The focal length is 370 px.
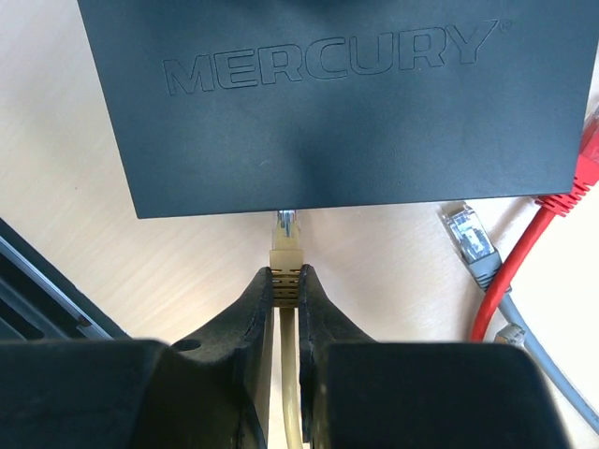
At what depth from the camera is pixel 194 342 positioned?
7.5cm

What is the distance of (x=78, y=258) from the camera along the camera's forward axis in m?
0.186

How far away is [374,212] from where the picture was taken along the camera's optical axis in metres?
0.162

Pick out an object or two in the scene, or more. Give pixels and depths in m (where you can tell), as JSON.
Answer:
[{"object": "black Mercury switch", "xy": [337, 103], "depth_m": 0.110}, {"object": "red cable", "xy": [552, 206]}, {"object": "grey plug", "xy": [468, 238], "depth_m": 0.156}, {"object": "beige plug", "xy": [285, 254], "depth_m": 0.139}]

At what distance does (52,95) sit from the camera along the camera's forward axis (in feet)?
0.510

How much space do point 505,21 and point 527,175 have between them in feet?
0.145

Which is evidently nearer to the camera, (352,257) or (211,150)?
(211,150)

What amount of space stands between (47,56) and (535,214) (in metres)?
0.208

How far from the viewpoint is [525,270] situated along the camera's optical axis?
0.543ft

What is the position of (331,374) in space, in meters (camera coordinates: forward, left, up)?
(0.032, -0.003, -0.013)

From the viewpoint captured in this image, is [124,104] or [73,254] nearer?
[124,104]

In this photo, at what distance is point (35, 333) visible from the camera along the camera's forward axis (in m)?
0.206

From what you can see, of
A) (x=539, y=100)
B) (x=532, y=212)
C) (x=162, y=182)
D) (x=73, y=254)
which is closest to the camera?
(x=539, y=100)

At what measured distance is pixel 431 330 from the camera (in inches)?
7.17

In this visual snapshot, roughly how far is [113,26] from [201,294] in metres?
0.122

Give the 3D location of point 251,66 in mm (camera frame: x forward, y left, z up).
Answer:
(109, 15, 47)

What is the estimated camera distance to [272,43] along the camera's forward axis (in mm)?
105
